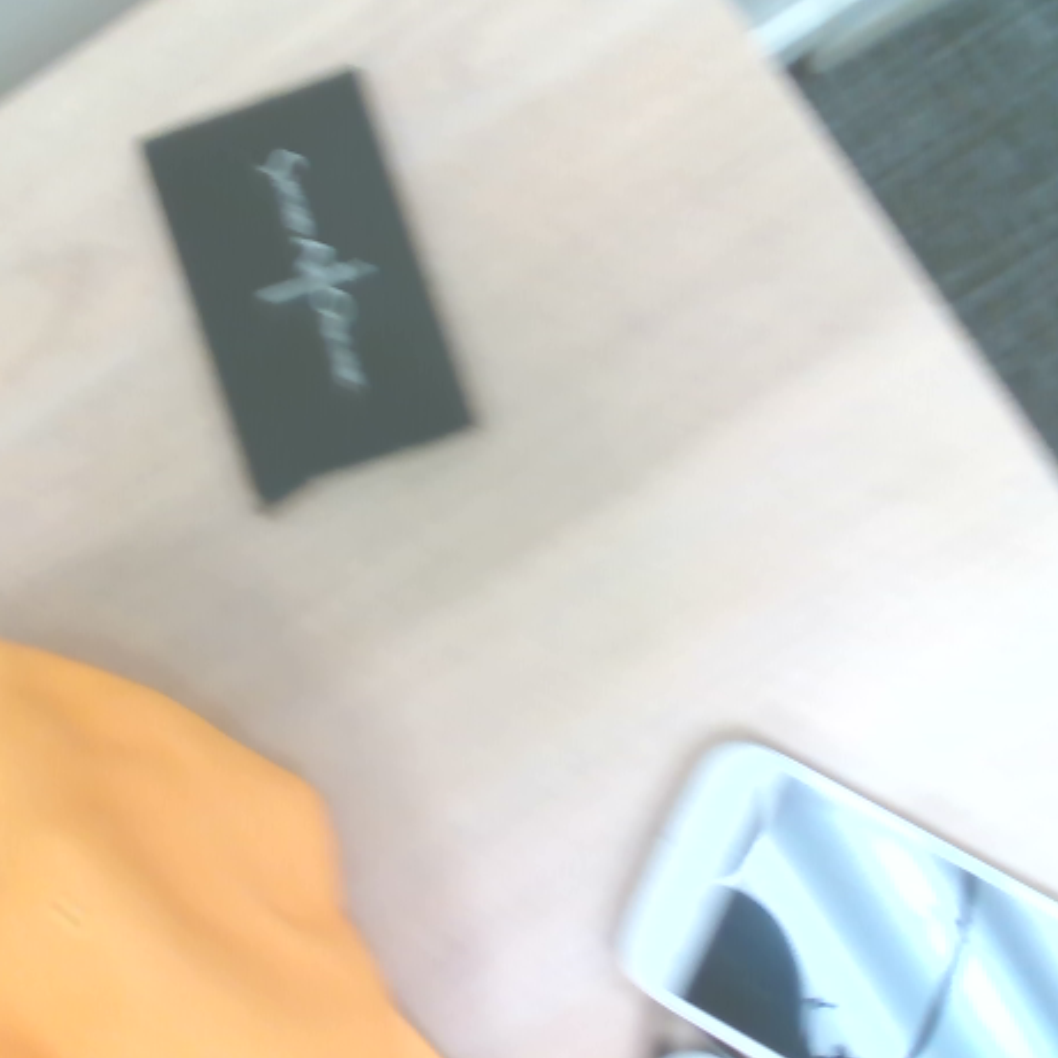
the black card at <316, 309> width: 57 millimetres
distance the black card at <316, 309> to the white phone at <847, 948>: 202 millimetres
